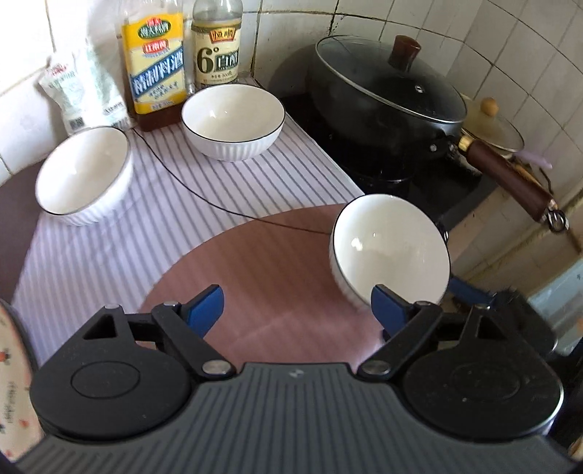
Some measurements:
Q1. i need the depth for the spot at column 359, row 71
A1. I'd estimate 30.4 centimetres.

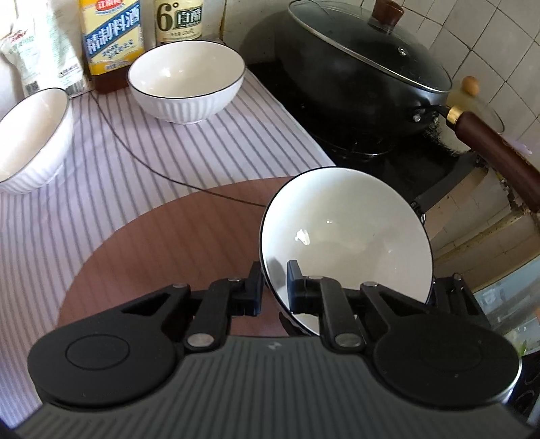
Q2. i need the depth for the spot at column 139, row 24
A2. I'd estimate 20.2 centimetres.

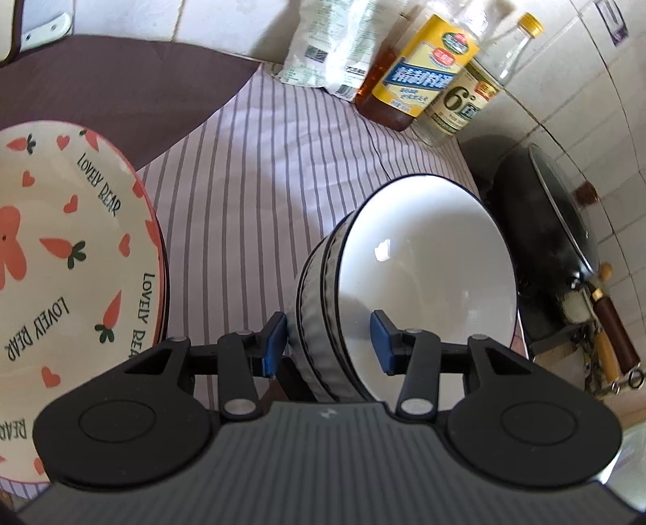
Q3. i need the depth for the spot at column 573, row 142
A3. I'd estimate 47.7 centimetres.

